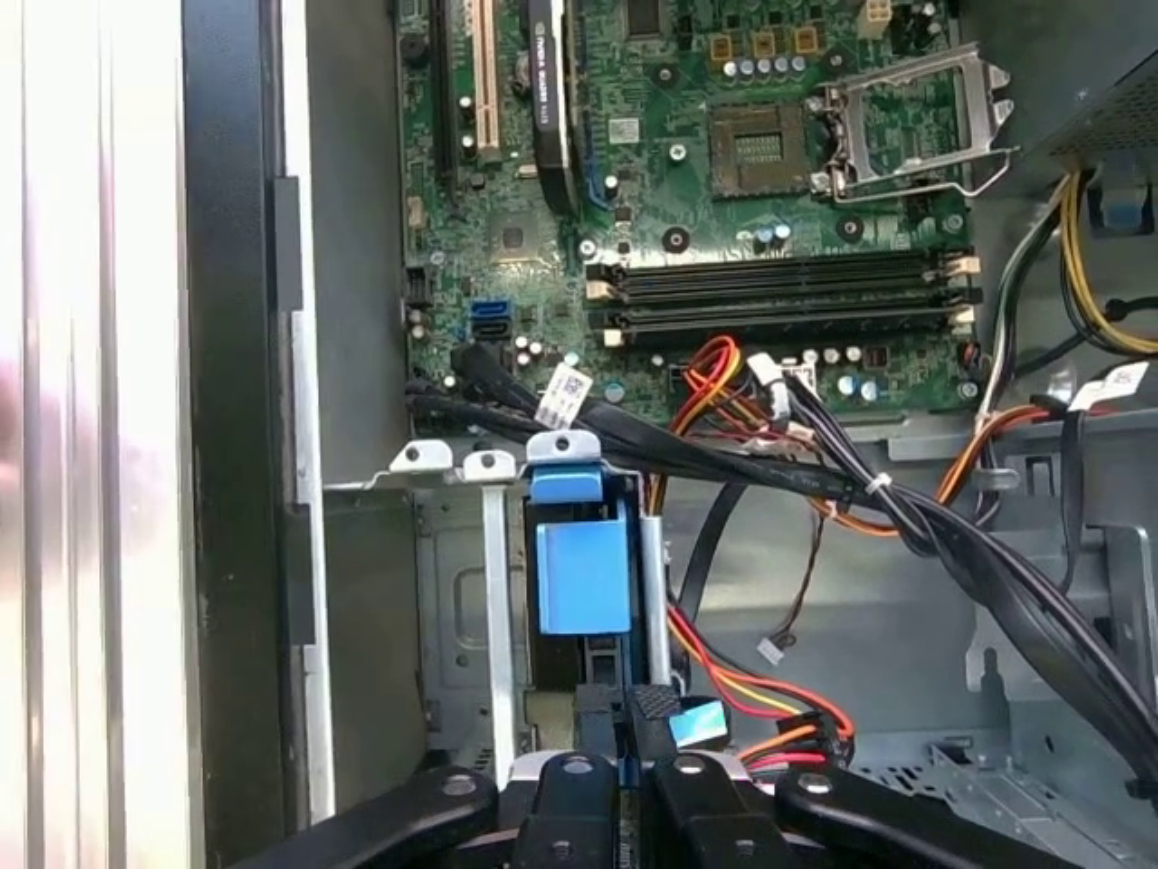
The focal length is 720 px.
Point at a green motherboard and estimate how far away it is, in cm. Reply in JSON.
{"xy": [724, 181], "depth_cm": 31.1}
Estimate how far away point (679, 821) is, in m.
0.097
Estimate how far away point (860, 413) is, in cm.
30.6
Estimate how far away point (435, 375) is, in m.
0.313
